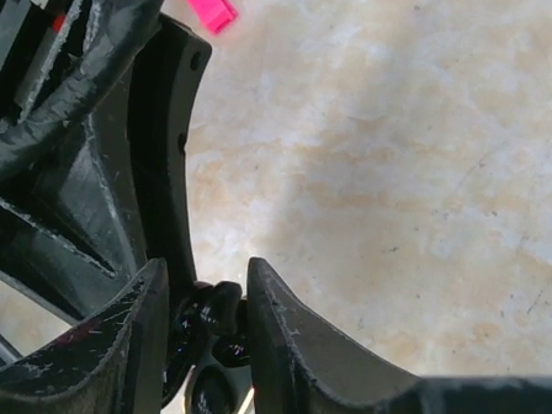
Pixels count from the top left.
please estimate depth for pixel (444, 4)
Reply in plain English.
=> The depth is 38.7cm.
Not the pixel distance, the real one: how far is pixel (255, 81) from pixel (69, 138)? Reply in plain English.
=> About 28.3cm, straight-line.
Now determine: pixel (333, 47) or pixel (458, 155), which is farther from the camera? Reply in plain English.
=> That would be pixel (333, 47).
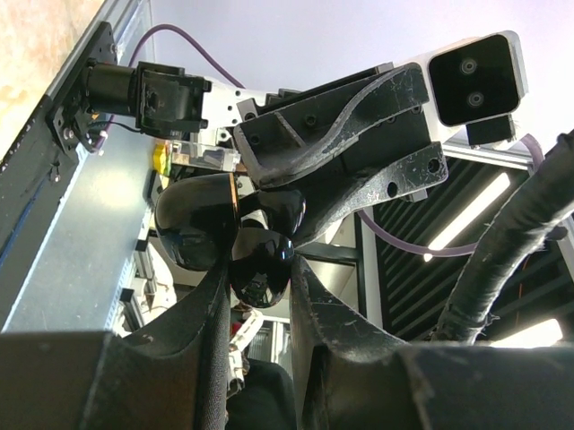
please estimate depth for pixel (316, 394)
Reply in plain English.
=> The depth is 7.4cm.
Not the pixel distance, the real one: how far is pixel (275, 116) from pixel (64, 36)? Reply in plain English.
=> About 35.9cm, straight-line.
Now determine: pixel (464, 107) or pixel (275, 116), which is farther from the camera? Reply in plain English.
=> That would be pixel (464, 107).
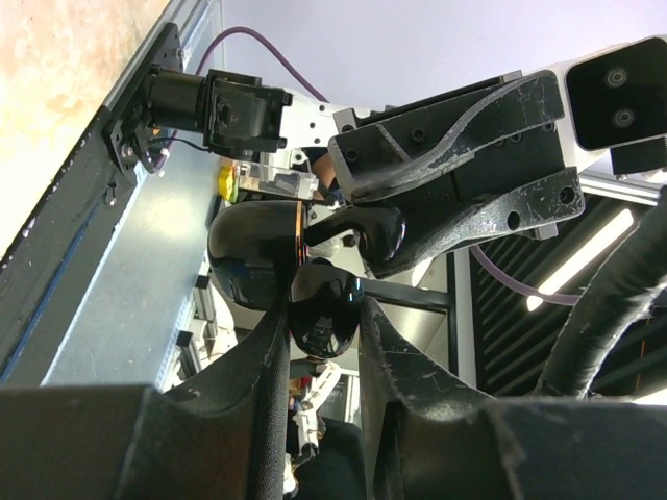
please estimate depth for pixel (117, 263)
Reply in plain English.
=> The depth is 49.9cm.
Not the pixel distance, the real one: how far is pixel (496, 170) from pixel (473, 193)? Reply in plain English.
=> About 1.5cm, straight-line.
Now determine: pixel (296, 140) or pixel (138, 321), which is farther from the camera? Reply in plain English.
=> That would be pixel (138, 321).
